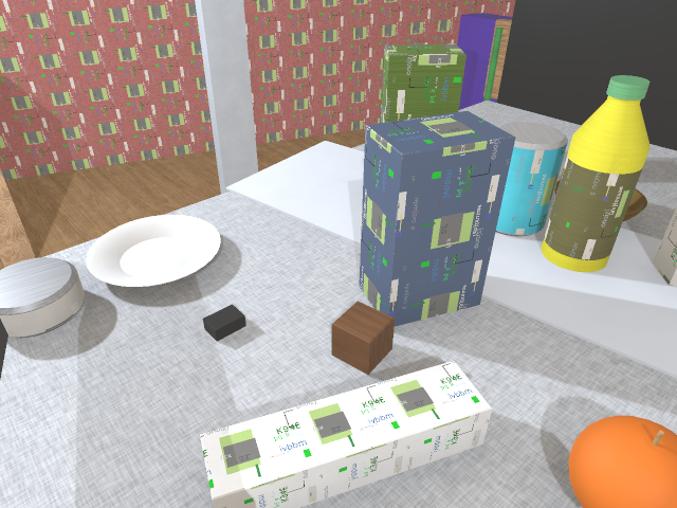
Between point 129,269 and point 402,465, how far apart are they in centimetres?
34.4

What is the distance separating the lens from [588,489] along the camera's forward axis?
0.971 feet

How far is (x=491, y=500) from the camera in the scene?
0.329 meters

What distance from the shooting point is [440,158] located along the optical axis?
0.376 m

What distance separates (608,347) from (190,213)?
0.474 metres

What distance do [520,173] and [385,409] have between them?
12.56 inches

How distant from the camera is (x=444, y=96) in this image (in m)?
0.677

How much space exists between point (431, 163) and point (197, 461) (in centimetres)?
26.8

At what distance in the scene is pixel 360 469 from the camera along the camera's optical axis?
0.322m

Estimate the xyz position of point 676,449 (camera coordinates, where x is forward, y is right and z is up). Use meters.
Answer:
(0.289, 0.186, -0.108)

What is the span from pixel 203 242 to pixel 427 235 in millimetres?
263

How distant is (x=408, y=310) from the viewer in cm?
45.2

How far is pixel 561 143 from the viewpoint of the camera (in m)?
0.530

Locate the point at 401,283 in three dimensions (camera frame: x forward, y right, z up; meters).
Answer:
(0.430, 0.053, -0.024)

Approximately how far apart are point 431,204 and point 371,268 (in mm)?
93

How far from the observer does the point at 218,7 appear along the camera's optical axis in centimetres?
159.1

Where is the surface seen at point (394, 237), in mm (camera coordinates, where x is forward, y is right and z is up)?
(403, 44, 13)

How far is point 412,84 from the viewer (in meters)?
0.667
